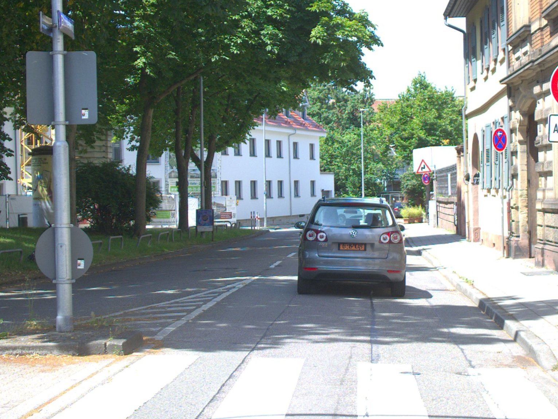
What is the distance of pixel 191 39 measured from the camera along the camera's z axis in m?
39.2

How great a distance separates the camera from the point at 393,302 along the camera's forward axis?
63.6 ft

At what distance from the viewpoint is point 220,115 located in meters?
56.7

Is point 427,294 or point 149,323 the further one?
point 427,294

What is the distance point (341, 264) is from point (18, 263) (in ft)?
36.0

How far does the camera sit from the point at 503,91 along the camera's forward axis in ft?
118

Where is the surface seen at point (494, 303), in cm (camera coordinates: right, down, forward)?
(316, 137, 1827)

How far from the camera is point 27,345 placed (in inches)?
477

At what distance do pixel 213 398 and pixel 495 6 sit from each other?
29.8 m

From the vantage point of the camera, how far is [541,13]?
2681 centimetres

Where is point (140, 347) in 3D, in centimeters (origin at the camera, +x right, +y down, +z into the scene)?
(-138, 137, 1244)

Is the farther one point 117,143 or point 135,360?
point 117,143

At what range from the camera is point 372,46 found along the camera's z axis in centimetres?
4307

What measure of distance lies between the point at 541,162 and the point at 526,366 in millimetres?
17761

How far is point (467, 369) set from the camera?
1194 cm

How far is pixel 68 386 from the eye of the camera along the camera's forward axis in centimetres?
999

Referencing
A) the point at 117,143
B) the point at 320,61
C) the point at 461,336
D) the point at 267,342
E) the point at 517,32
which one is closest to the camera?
the point at 267,342

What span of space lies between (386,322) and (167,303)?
13.4 ft

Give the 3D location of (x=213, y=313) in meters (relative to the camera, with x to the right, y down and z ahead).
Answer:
(-0.88, 1.39, 16.77)

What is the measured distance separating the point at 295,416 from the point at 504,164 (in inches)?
1102

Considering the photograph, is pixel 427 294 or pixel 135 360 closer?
pixel 135 360

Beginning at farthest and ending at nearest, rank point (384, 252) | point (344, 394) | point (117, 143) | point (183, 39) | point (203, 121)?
point (117, 143) → point (203, 121) → point (183, 39) → point (384, 252) → point (344, 394)

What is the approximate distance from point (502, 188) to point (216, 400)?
89.7ft
